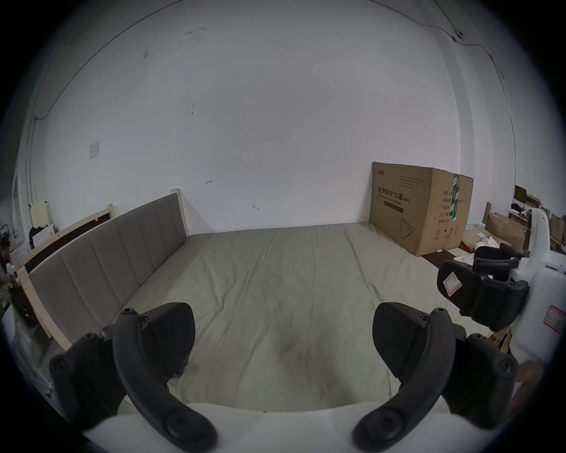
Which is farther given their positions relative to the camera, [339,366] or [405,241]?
[405,241]

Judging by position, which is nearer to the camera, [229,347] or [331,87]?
[229,347]

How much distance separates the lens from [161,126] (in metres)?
0.92

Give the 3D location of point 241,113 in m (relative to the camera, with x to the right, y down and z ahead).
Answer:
(-0.286, -0.784, 0.963)

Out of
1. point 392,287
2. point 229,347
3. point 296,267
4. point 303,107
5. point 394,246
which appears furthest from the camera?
point 303,107

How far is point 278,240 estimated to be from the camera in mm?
1051

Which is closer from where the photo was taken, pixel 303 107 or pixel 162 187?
pixel 303 107

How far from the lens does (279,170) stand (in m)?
1.13

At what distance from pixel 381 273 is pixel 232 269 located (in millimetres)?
697

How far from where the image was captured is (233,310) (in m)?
0.53

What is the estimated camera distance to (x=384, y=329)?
0.07 metres

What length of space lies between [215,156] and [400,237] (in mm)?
1361

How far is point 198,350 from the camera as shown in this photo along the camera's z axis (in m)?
0.36

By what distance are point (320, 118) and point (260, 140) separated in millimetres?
456

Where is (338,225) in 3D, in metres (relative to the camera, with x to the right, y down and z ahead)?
(0.426, -0.014, 1.245)

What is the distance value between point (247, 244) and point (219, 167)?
58.6 cm

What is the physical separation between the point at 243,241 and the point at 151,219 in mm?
591

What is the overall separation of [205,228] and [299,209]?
2.456 ft

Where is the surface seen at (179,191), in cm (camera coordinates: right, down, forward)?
(-79.4, -27.0, 110.4)

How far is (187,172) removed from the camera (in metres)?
1.08

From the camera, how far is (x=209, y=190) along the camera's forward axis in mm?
1138

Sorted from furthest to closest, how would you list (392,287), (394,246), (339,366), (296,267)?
(394,246)
(296,267)
(392,287)
(339,366)

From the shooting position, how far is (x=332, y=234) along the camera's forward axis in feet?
3.59
